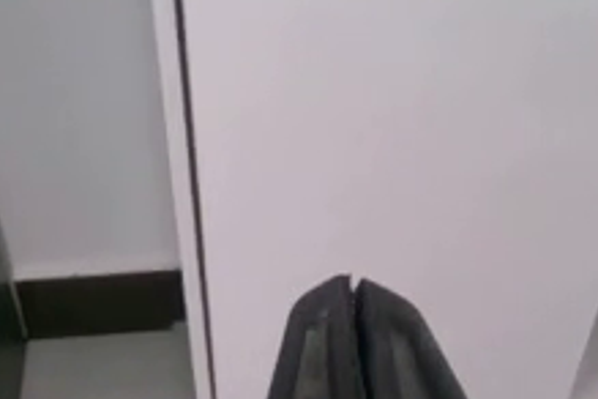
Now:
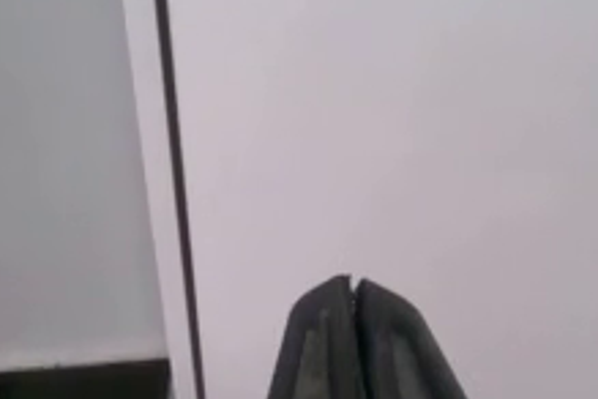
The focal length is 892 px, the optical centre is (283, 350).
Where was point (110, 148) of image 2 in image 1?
[123, 71]
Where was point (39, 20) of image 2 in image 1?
out of view
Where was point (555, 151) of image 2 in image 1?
[474, 12]
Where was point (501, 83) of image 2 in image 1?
out of view
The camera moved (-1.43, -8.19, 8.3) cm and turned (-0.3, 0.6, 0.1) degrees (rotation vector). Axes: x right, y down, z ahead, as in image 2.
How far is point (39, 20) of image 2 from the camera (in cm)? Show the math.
Match in image 1: out of view, so can't triangulate
Depth ≈ 52.3 cm
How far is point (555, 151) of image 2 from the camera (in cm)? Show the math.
Match in image 1: (474, 12)
Lens distortion: small
With the camera's turn undone = (474, 12) rotated by (0.3, -0.6, -0.1) degrees = (464, 7)
Parallax in y = 7 − 151 = -144 px
Pixels from centre = 7 − 350 = -343 px
Depth = (focal length × move down − pixels from centre × move ahead) / parallax = (892 × (-8.19) − (-343) × 8.3) / (-144) = (-7305.48 − (-2846.9)) / (-144) = -4458.58 / (-144) = 31.0 cm
